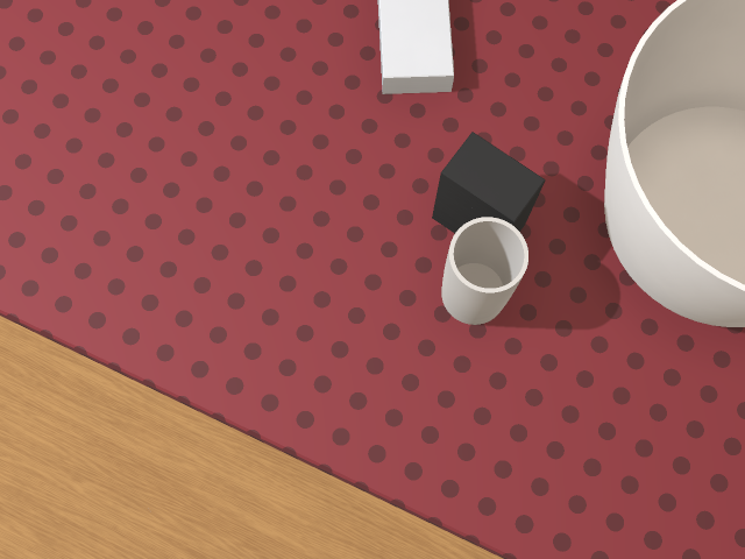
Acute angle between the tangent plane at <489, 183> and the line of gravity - 90°
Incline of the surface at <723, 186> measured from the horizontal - 0°
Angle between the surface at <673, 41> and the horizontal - 81°
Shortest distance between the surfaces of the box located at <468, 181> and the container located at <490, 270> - 0.4 cm
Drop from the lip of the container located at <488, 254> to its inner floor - 8.8 cm
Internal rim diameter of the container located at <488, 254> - 4.8 cm
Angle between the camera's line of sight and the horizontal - 73°
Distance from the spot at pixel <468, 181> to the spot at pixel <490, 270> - 9.7 cm
